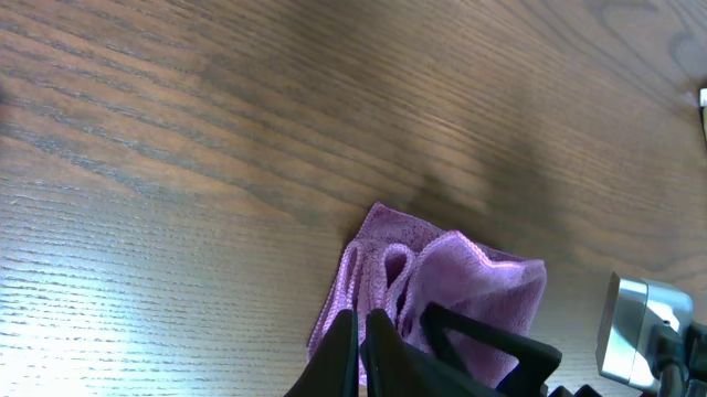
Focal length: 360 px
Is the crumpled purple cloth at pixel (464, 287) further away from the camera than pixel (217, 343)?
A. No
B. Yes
B
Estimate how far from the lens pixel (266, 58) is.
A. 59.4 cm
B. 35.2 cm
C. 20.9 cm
C
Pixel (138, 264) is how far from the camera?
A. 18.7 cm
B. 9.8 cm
A
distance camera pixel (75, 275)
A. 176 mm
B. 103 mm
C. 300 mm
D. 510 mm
A
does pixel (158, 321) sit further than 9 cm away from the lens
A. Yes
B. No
A
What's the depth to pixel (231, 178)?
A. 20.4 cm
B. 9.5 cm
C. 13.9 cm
A
